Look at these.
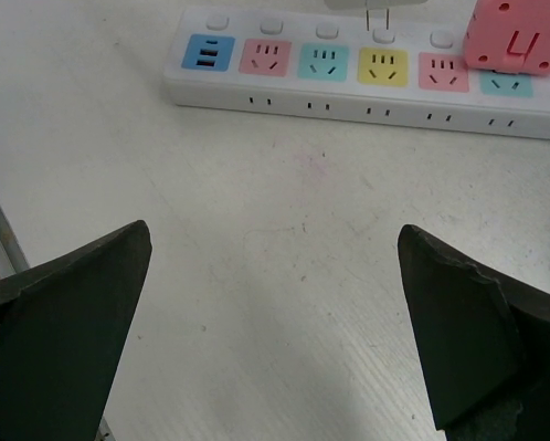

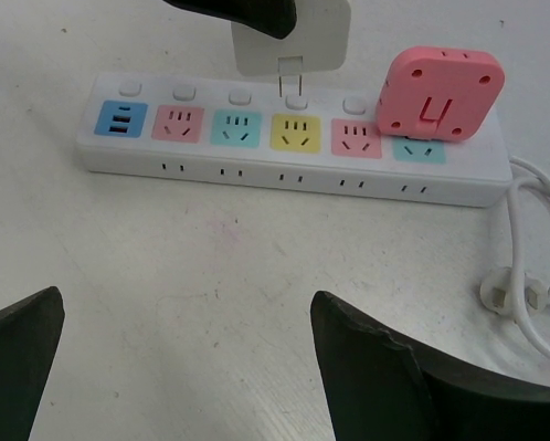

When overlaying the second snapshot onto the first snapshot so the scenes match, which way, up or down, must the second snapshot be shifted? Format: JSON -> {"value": "up"}
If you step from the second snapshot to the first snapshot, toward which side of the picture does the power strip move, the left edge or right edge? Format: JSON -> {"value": "right edge"}
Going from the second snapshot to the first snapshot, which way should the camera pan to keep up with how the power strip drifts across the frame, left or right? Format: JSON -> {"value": "right"}
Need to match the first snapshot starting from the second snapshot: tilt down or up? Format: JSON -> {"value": "down"}
